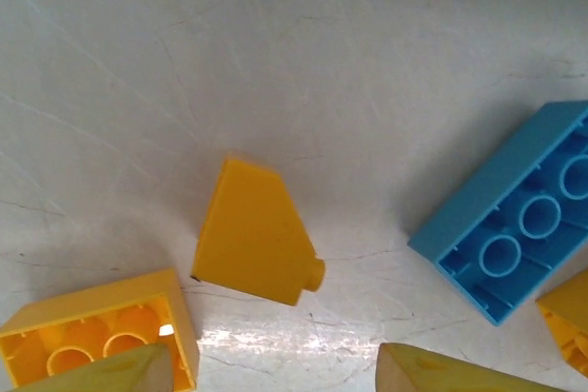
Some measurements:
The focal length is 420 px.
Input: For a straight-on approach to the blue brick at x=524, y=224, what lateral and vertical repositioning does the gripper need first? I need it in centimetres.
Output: right: 7.6, then up: 1.4
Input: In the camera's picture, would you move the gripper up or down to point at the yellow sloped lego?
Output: up
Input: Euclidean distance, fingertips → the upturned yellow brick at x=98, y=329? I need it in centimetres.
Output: 5.4
